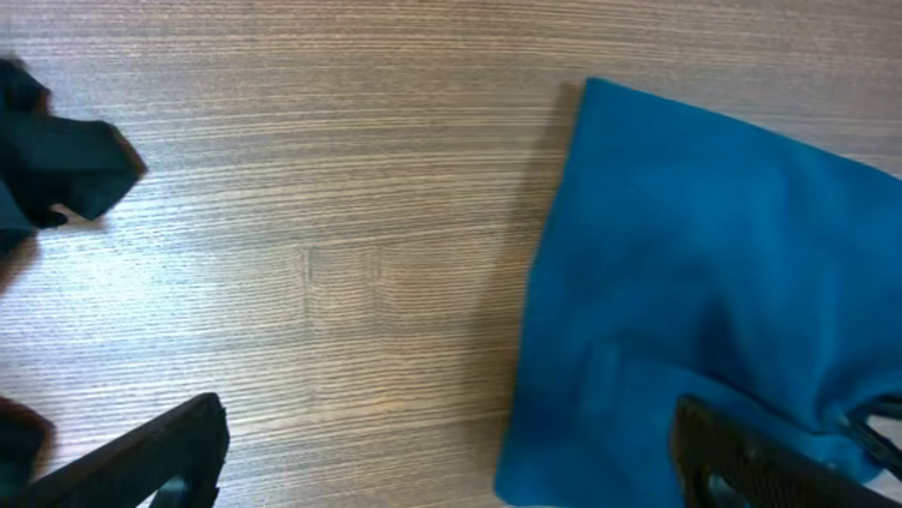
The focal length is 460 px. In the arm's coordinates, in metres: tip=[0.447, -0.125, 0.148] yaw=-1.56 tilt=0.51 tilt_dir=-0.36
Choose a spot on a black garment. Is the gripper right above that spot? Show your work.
Black garment: at (71, 167)
Spot straight below the gripper: (392, 321)
Error right in the picture ~ -0.148 m
Error up in the picture ~ 0.075 m
Picture right, in the arm's axes = (cos(yaw), sin(yaw)) = (cos(-1.56), sin(-1.56)) = (0.011, -1.000)
Picture up, in the arm's axes = (-sin(yaw), cos(yaw)) = (1.000, 0.011)
Move = error right * picture right + error up * picture up = -0.148 * (0.011, -1.000) + 0.075 * (1.000, 0.011) = (0.073, 0.149) m
Goal = tip + move = (0.447, -0.125) + (0.073, 0.149) = (0.520, 0.024) m
Distance to move = sqrt(0.073**2 + 0.149**2) = 0.166 m
Lined up (within 0.02 m)? 0.166 >= 0.02, so no
